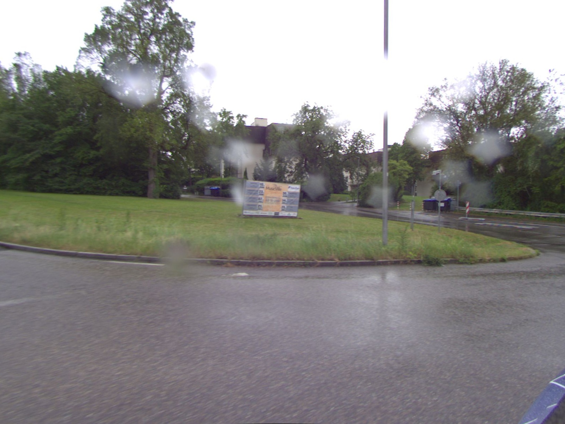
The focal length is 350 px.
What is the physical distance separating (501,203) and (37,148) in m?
47.9

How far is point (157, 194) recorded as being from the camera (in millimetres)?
38101

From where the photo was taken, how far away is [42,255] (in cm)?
795

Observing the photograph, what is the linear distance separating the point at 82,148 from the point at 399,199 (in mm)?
39156

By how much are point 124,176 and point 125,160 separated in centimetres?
178

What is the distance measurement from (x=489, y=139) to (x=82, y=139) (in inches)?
1730

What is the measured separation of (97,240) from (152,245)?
58.0 inches

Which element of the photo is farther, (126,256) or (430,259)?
(430,259)

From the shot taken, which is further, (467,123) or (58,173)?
(58,173)

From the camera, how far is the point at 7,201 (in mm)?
24072

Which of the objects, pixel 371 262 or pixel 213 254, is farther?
pixel 371 262

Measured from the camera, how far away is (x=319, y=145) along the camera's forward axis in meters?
51.4

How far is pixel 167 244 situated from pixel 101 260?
1404mm

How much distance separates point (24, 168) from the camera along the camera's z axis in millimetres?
38820

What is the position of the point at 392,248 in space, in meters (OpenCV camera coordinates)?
(2.91, 0.93, 9.31)

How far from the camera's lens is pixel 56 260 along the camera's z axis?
7438mm

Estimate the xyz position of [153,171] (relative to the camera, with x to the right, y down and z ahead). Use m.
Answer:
(-13.97, -4.20, 37.77)

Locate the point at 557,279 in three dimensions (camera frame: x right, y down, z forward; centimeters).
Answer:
(578, 137, 742)

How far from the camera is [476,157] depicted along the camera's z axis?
110 ft

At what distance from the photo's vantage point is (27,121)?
3921cm

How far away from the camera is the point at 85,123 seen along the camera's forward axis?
132 feet

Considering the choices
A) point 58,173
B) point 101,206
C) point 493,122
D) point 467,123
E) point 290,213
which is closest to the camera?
point 290,213

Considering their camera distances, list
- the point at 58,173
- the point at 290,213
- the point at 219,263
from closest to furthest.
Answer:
the point at 219,263 < the point at 290,213 < the point at 58,173
